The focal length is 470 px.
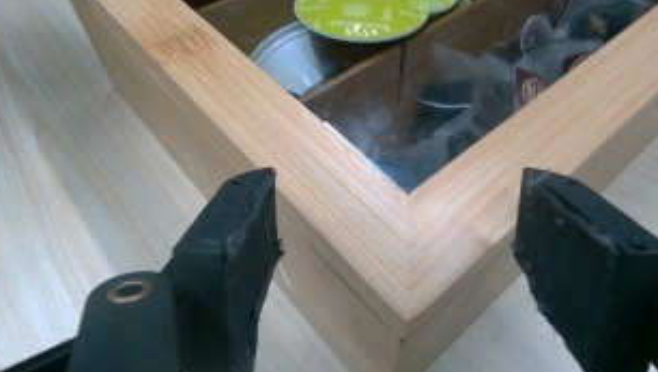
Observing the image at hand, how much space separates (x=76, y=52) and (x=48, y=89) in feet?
0.111

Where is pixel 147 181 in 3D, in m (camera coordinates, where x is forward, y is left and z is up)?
(0.234, 0.088, 0.002)

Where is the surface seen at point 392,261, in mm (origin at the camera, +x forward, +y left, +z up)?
(107, -15, -17)

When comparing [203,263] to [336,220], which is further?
[336,220]

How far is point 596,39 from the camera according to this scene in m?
0.201

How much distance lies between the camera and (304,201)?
0.118 meters

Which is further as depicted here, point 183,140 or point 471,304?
point 183,140

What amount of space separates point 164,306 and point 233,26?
0.162m

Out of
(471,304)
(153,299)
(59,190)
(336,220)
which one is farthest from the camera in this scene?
(59,190)

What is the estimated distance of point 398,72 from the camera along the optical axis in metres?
0.182

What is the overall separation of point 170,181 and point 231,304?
175 mm

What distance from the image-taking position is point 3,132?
25.7 centimetres

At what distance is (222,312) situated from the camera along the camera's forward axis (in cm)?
7.1

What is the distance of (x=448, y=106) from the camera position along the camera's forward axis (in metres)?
0.197

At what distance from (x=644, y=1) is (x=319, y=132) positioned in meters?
0.171

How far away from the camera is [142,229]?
218mm

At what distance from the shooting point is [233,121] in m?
0.135

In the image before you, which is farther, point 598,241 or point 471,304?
point 471,304

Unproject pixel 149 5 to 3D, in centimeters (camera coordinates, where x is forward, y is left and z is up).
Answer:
(17.1, 6.5, 6.6)

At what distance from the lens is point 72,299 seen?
0.198 meters

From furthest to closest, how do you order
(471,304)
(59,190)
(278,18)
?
1. (59,190)
2. (278,18)
3. (471,304)

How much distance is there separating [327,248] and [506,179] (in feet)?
0.163

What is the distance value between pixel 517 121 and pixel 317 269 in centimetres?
7.2
